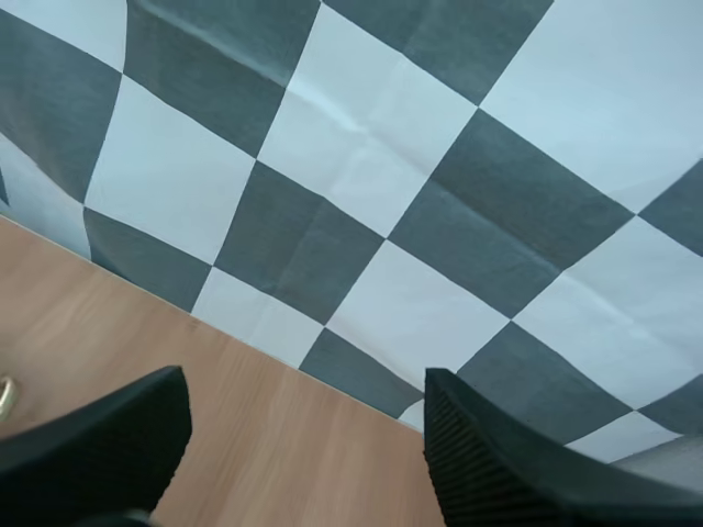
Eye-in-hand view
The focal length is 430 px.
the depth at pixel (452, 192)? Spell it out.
Forty centimetres
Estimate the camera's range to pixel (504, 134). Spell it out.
Thirty-six centimetres
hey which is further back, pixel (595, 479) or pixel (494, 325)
Pixel (494, 325)
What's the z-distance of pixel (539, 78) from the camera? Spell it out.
Thirty-three centimetres
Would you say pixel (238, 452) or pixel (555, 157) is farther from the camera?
Pixel (238, 452)
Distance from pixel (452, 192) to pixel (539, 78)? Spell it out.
Twelve centimetres
